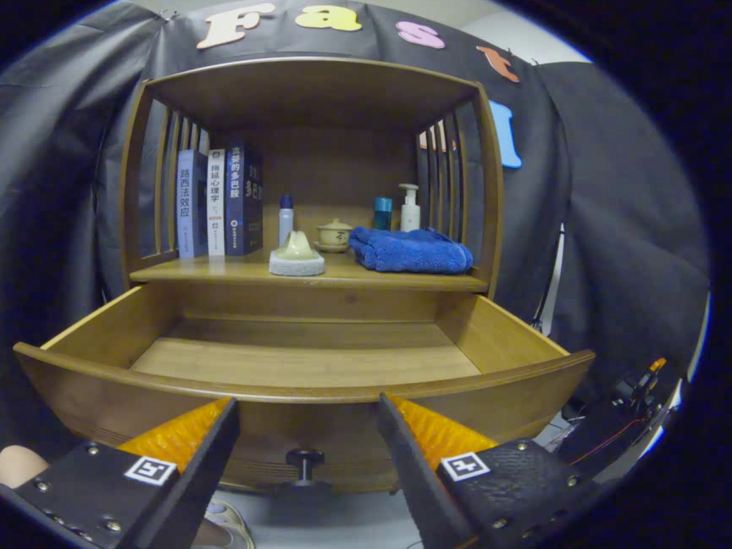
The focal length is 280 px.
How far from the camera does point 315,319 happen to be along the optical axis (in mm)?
495

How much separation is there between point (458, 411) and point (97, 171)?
0.972 meters

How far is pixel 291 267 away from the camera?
0.345 m

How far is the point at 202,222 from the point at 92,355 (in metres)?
0.390

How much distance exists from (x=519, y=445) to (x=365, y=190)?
2.284 feet

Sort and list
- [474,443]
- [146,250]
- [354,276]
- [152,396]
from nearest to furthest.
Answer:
[474,443] → [152,396] → [354,276] → [146,250]

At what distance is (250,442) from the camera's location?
0.130 m

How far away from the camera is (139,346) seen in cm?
29.0

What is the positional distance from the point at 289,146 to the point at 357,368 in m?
0.617

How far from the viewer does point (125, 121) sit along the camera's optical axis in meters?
0.447

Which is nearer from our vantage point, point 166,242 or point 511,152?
point 166,242

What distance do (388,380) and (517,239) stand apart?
30.81 inches

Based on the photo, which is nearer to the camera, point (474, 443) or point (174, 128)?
point (474, 443)

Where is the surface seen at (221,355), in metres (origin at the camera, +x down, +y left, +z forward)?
(0.132, 0.204, 0.342)

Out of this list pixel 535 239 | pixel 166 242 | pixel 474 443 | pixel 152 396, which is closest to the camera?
pixel 474 443

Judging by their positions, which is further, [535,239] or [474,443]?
[535,239]

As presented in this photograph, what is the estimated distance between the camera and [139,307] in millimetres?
299

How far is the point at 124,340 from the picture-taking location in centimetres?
25.1

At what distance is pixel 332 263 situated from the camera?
0.473 metres

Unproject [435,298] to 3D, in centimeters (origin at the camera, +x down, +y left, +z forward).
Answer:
(5.0, -13.2, 51.3)

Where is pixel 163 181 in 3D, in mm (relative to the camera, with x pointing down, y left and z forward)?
(-207, 350, 377)

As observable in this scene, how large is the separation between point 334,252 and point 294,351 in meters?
0.285

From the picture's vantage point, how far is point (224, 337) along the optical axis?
1.299 ft
